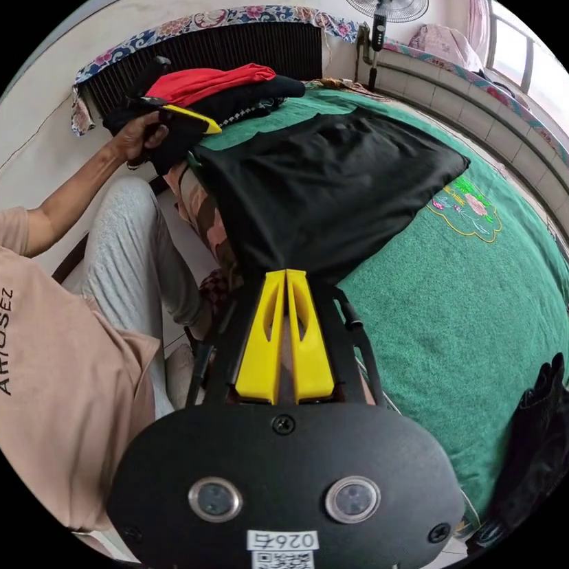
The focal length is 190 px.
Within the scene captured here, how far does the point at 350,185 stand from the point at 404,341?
24.3 cm

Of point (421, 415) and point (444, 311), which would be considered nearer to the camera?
point (421, 415)

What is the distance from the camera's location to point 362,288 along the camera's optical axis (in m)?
0.226

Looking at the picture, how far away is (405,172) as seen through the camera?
0.291 meters

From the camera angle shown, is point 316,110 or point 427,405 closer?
point 427,405

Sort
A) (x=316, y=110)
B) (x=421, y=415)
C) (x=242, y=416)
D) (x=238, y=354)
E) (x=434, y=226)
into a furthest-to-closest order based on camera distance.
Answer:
(x=316, y=110) > (x=434, y=226) > (x=421, y=415) > (x=238, y=354) > (x=242, y=416)

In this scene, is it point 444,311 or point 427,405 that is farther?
point 444,311

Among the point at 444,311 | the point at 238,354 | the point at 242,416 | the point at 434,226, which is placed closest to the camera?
the point at 242,416

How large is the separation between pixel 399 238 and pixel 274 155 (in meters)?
0.267

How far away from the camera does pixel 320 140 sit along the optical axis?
0.339 metres

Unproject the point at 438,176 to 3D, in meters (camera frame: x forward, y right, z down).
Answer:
(0.284, 0.318, -0.220)

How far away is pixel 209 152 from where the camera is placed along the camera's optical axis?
1.220 ft

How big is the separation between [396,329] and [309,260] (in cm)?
13.2

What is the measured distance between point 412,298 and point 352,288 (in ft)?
0.269

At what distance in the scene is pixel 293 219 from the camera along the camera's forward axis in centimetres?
24.7

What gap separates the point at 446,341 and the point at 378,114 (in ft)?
2.027

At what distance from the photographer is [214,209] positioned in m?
0.316

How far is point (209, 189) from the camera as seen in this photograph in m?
0.310

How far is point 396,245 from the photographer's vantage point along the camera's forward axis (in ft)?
0.819

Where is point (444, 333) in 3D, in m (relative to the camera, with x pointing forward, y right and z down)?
(0.188, 0.201, 0.064)

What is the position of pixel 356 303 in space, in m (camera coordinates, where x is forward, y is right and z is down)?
(0.217, 0.085, 0.022)

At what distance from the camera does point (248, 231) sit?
0.247 metres

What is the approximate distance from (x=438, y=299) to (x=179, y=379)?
45.4cm
